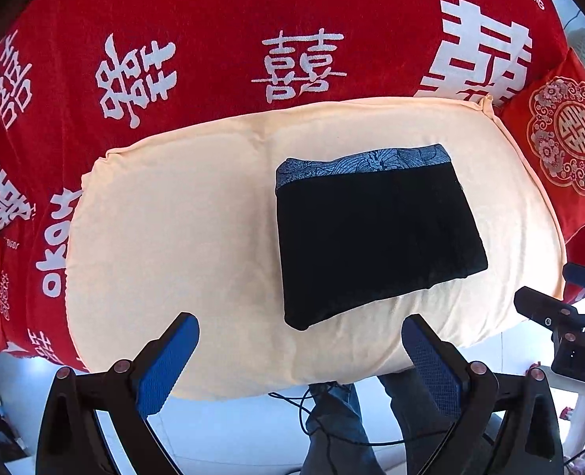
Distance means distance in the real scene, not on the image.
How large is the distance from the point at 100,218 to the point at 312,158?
0.46 m

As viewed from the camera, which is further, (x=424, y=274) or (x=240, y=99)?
(x=240, y=99)

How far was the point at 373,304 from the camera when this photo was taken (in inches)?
12.84

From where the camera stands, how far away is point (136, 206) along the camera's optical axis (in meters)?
0.40

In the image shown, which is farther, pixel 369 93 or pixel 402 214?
pixel 369 93

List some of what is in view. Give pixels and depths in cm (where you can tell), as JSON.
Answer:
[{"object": "red embroidered pillow", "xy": [565, 141]}, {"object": "cream cushion", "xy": [185, 219], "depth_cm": 38.3}, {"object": "red blanket", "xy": [217, 45], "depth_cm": 30.3}, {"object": "black cable", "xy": [375, 444]}]

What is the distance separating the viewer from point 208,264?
360mm

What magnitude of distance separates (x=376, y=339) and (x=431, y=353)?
27.1cm

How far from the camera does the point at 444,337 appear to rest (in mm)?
307

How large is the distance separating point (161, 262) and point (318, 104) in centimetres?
40.8

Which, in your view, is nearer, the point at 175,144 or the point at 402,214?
the point at 402,214

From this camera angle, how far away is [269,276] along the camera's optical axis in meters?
0.35

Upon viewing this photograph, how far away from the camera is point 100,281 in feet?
1.21

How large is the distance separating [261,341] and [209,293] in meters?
0.11

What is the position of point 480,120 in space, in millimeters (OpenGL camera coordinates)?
(460, 293, -401)

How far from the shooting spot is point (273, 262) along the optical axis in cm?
36.0

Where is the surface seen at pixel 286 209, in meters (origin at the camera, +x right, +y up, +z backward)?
(-0.007, 0.035, -0.301)

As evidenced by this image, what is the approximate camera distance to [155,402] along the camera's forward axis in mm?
61
